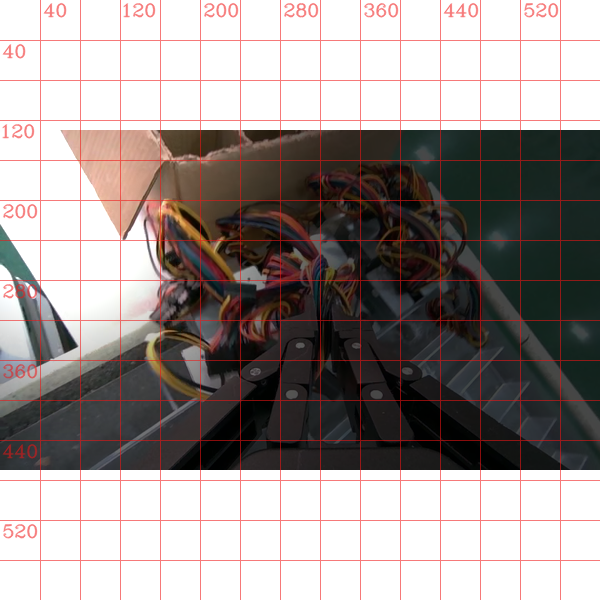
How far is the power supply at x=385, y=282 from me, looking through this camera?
Its depth is about 14.5 inches.
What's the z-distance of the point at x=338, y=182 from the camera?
It's about 13.8 inches away.
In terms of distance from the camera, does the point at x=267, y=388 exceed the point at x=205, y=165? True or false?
False.
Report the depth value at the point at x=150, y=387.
It's roughly 15.6 inches from the lens.
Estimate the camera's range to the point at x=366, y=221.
It's about 15.3 inches away.
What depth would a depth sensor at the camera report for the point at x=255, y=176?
14.0 inches.
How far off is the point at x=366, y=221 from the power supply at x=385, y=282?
My estimate is 3.3 inches.
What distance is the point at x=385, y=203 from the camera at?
I'd say 13.8 inches.
